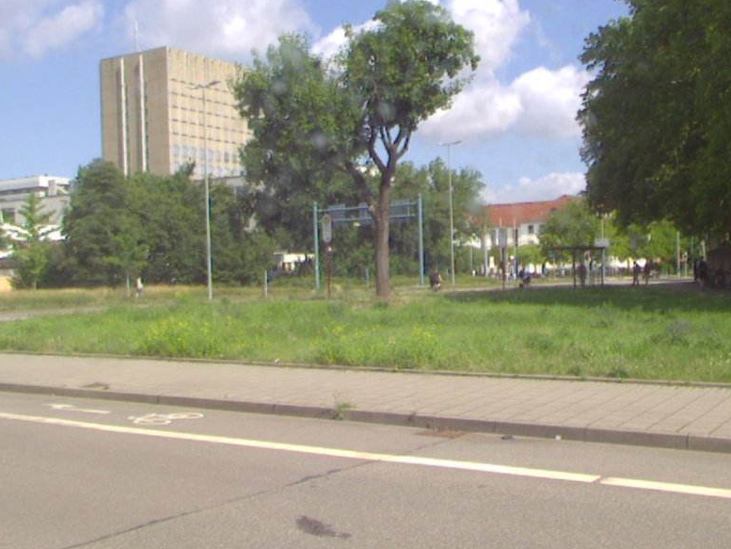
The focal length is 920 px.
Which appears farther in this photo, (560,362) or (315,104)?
(315,104)

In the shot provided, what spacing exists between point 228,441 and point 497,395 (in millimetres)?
3552

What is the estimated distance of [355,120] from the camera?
32.5 m

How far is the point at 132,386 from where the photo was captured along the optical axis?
13.4 metres

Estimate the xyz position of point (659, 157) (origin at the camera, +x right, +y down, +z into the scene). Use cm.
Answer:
(1360, -515, 4219)

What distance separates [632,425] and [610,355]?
573 cm

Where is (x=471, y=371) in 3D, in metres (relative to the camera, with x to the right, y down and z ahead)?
(1.53, 1.33, 13.15)

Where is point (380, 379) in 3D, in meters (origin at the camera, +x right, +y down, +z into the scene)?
(0.22, 1.43, 13.11)

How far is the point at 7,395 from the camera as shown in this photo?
44.8ft

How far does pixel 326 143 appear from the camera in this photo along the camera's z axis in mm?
32274

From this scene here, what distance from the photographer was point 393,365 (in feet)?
45.6

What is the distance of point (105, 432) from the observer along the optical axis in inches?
395

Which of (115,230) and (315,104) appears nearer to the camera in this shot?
(315,104)

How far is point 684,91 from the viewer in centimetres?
3889

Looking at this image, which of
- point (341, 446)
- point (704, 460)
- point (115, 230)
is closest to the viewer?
point (704, 460)

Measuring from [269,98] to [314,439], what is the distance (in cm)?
2475

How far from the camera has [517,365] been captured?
13.0 metres

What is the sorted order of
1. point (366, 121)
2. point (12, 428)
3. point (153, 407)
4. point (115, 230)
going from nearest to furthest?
point (12, 428) → point (153, 407) → point (366, 121) → point (115, 230)

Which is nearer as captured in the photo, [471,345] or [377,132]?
[471,345]

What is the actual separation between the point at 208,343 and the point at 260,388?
400cm

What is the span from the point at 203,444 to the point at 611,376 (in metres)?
5.69

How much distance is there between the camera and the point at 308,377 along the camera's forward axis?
44.6 feet

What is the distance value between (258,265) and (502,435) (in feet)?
225
